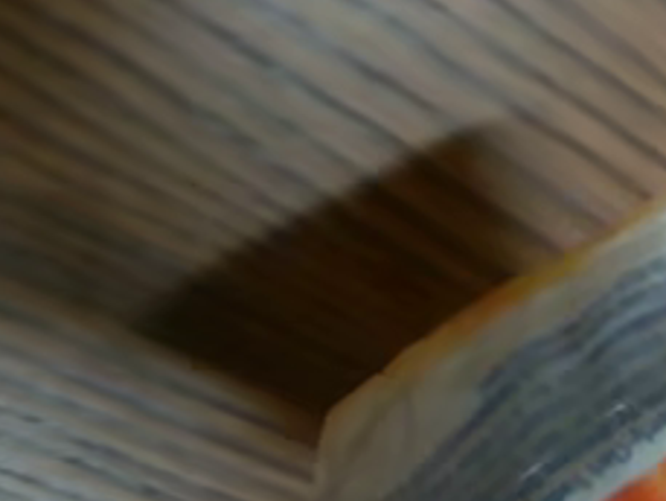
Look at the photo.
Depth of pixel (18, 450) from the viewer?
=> 11.6 centimeters
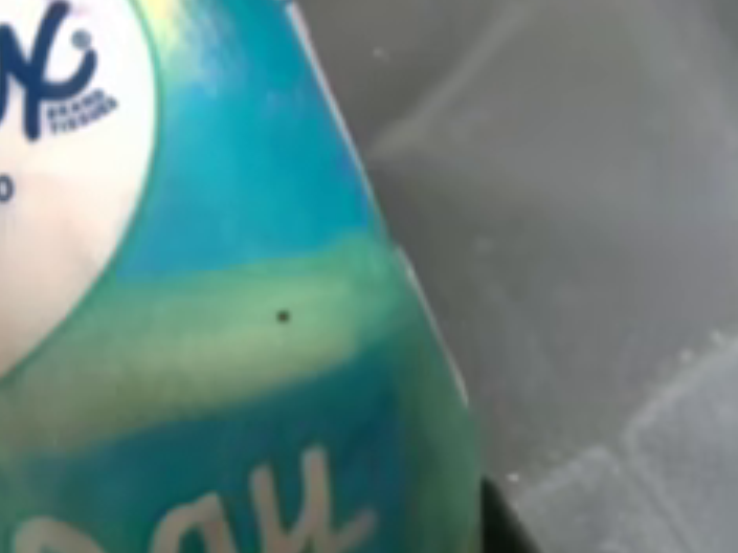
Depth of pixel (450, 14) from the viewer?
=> 9.4 centimeters
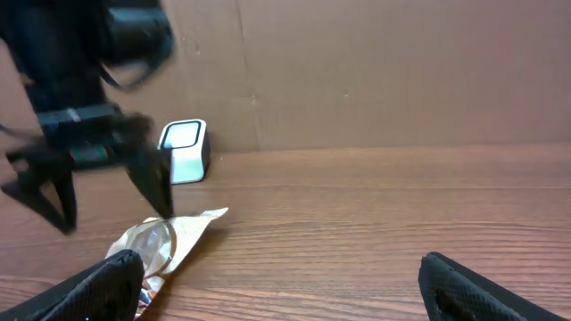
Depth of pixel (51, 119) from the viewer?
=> 23.4 centimeters
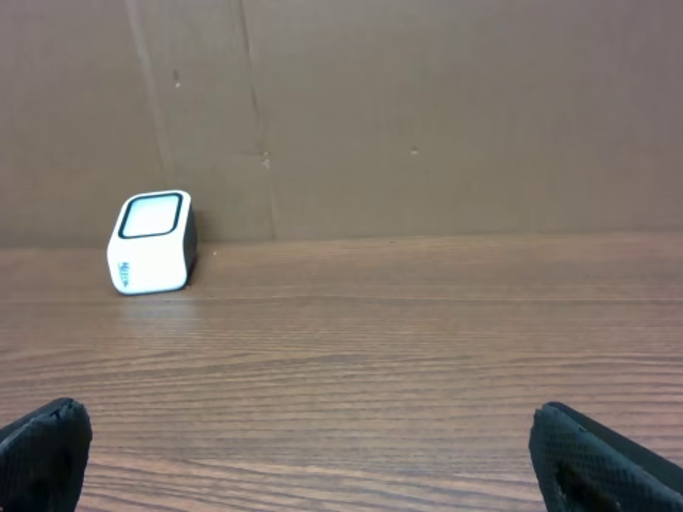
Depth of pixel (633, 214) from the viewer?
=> 57.7 centimeters
